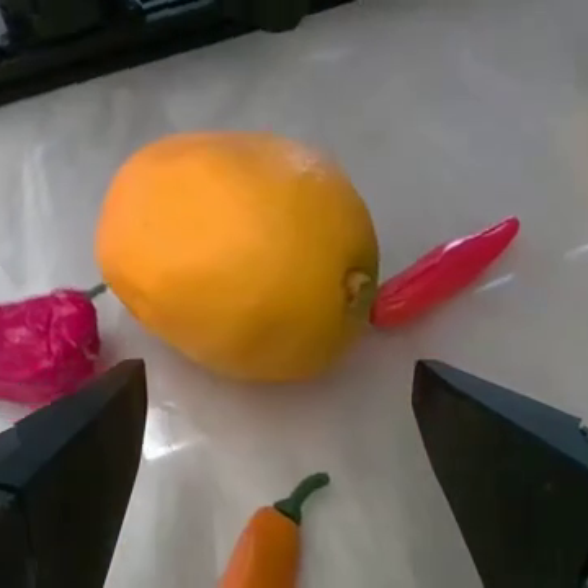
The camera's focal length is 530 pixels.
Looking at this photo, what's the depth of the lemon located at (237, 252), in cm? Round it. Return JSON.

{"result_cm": 10}

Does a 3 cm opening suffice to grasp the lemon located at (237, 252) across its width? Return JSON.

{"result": false}

